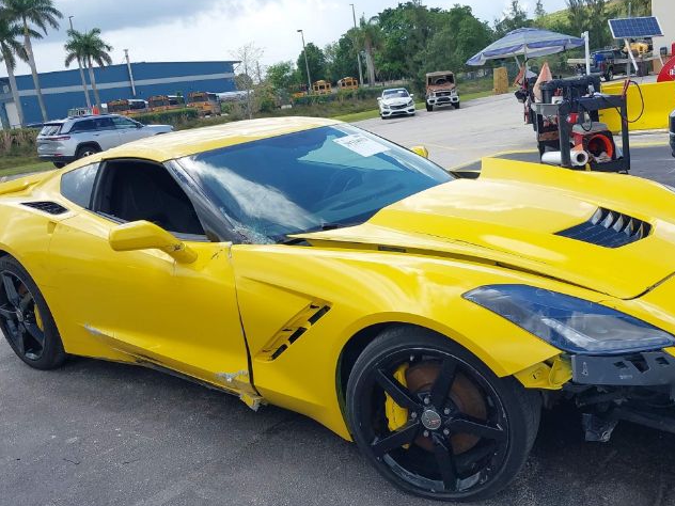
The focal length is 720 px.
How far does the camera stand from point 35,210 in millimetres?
4260

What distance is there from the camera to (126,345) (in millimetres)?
3661

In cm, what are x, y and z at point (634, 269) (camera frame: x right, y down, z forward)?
(104, 6, 248)

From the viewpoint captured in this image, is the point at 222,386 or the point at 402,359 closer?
the point at 402,359

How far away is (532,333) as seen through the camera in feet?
7.24

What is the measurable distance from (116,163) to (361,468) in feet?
7.02

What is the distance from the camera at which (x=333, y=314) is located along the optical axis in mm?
2636

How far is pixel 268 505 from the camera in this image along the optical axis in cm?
279

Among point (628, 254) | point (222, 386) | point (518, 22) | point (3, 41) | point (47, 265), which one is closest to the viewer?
point (628, 254)

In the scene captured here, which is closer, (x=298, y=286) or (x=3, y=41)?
(x=298, y=286)

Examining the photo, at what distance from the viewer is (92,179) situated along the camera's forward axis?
4.08 meters

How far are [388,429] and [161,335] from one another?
50.5 inches

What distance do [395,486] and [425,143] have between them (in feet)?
46.5

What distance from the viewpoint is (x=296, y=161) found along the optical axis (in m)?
3.53

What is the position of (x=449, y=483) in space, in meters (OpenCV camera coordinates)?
(0.40, 0.82, 2.56)

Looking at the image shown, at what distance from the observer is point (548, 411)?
2.97 meters

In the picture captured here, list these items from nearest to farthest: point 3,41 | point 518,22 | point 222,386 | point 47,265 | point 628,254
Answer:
1. point 628,254
2. point 222,386
3. point 47,265
4. point 3,41
5. point 518,22

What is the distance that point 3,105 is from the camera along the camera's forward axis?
255 ft

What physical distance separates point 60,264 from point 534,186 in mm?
2491

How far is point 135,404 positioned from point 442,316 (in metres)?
2.20

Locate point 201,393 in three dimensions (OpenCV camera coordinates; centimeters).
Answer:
(-72, 75, 390)

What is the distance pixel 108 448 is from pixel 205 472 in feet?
2.05

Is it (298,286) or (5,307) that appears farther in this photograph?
(5,307)
